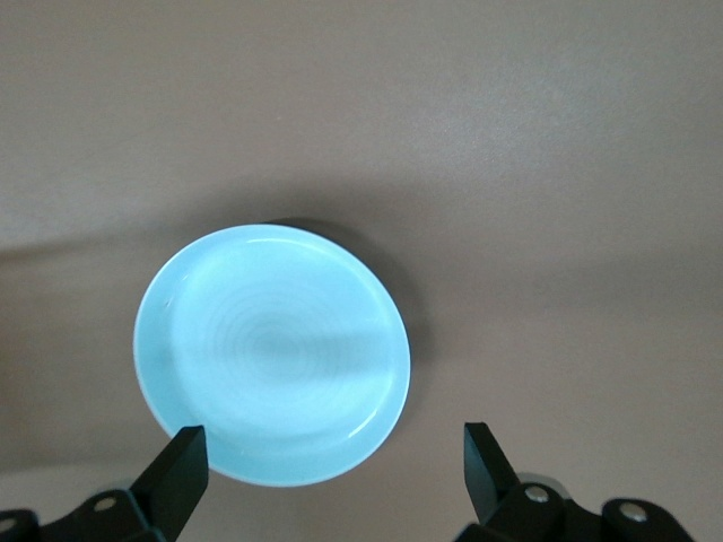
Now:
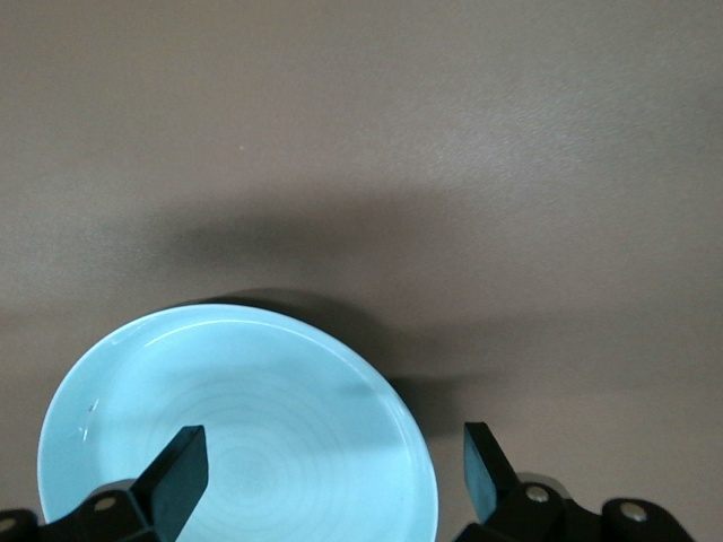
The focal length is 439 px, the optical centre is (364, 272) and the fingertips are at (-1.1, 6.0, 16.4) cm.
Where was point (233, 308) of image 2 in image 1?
[280, 228]
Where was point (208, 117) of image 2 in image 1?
[255, 94]
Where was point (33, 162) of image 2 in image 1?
[129, 126]
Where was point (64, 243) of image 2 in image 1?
[150, 185]
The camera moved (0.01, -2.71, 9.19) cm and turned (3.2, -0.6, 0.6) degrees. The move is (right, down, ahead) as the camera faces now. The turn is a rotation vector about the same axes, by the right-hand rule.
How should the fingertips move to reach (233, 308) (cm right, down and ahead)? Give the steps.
In image 1: (280, 228)
Lens distortion: small
With the camera's turn undone = (280, 228) rotated by (-3.2, 0.6, -0.6) degrees = (285, 254)
Disparity in y = 254 − 308 = -54 px
Pixels from centre = 254 − 272 = -18 px
Depth = (focal length × move down − pixels from centre × move ahead) / disparity = (439 × (-2.71) − (-18) × 9.19) / (-54) = (-1189.69 − (-165.42)) / (-54) = -1024.27 / (-54) = 19.0 cm
Right of the camera = (x − centre x) × depth / focal length = (233 − 364) × 19.0 / 439 = -5.7 cm
Down from the camera = (y − centre y) × depth / focal length = (308 − 272) × 19.0 / 439 = 1.6 cm
From the fingertips = (right, down, depth) − fingertips = (-5.7, 1.6, 19.0) − (-1.1, 6.0, 16.4) = (-4.6, -4.4, 2.6) cm
Would the fingertips close on that exact spot? no
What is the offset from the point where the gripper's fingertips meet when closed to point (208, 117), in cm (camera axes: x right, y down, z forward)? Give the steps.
In image 1: (255, 94)
Lens distortion: small
With the camera's turn undone = (255, 94) rotated by (-3.2, 0.6, -0.6) degrees = (260, 123)
Disparity in x = 260 − 208 = 52 px
Pixels from centre = 260 − 364 = -104 px
Depth = (focal length × move right − pixels from centre × move ahead) / disparity = (439 × 0.01 − (-104) × 9.19) / 52 = (4.39 − (-955.76)) / 52 = 960.15 / 52 = 18.5 cm
Right of the camera = (x − centre x) × depth / focal length = (208 − 364) × 18.5 / 439 = -6.6 cm
Down from the camera = (y − centre y) × depth / focal length = (117 − 272) × 18.5 / 439 = -6.5 cm
From the fingertips = (right, down, depth) − fingertips = (-6.6, -6.5, 18.5) − (-1.1, 6.0, 16.4) = (-5.5, -12.5, 2.1) cm
Would the fingertips close on that exact spot? no
